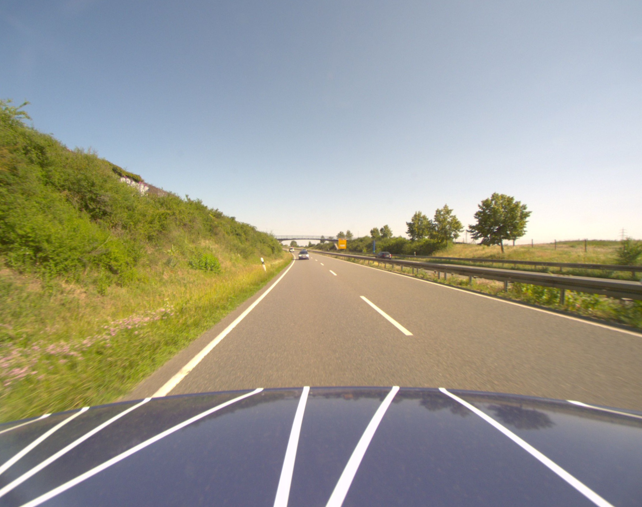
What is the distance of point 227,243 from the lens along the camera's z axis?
95.9ft

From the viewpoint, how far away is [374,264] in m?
26.4

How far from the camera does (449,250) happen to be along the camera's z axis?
146ft

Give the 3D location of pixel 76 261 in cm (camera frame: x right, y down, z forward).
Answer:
(-753, 24, 770)

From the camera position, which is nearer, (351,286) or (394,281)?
(351,286)

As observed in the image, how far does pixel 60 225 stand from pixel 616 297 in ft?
53.5

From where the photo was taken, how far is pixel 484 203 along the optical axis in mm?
32677

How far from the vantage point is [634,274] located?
15.5 m

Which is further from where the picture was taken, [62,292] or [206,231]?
[206,231]

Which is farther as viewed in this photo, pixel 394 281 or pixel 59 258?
pixel 394 281

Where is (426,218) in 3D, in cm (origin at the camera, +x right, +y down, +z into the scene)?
(2288, -769, 5952)

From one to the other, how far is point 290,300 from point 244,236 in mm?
38587

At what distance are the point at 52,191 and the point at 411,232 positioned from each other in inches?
2392

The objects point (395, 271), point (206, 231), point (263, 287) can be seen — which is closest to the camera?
point (263, 287)

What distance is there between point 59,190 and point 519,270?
97.4 feet

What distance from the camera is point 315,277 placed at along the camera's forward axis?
16.6m

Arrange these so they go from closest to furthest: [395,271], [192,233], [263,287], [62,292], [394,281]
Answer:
[62,292] < [263,287] < [394,281] < [395,271] < [192,233]

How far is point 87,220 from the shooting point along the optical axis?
33.8 feet

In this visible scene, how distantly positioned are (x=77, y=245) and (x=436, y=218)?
48.8m

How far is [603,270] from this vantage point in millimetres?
16555

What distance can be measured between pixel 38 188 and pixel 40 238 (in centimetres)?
406

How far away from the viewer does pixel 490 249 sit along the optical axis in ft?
122

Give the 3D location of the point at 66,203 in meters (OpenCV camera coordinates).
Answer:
(-10.90, -2.14, 10.69)
